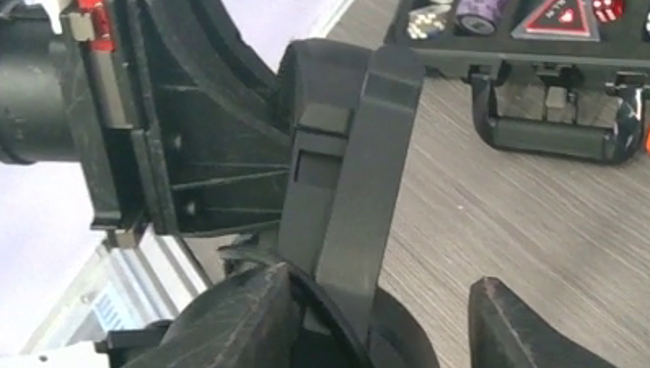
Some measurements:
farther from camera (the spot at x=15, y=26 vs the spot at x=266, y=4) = The spot at x=266, y=4
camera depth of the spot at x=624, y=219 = 48.0 centimeters
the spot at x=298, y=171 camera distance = 15.5 centimeters
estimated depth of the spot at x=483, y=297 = 12.7 centimeters
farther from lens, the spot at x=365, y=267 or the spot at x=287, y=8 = The spot at x=287, y=8
